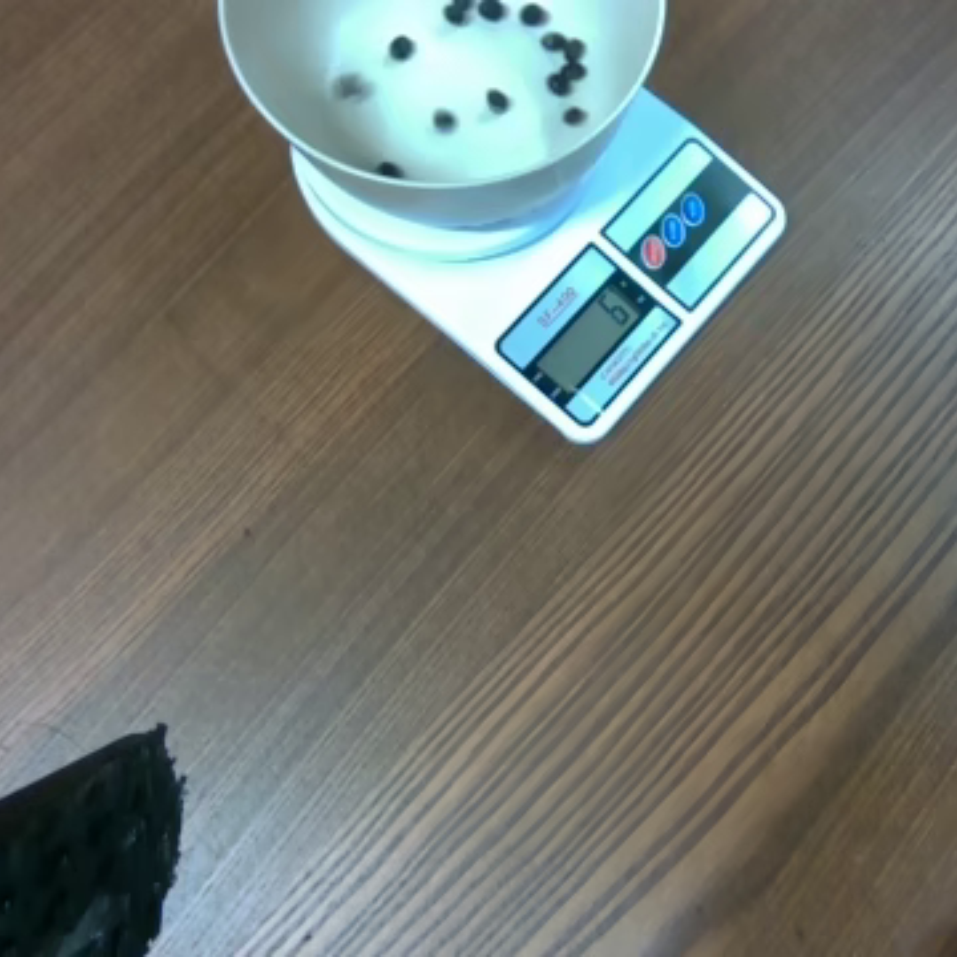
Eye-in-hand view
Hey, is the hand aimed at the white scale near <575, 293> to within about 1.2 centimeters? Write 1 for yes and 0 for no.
0
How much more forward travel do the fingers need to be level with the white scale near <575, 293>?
The approach-axis offset between the TCP and the white scale near <575, 293> is 311 millimeters.
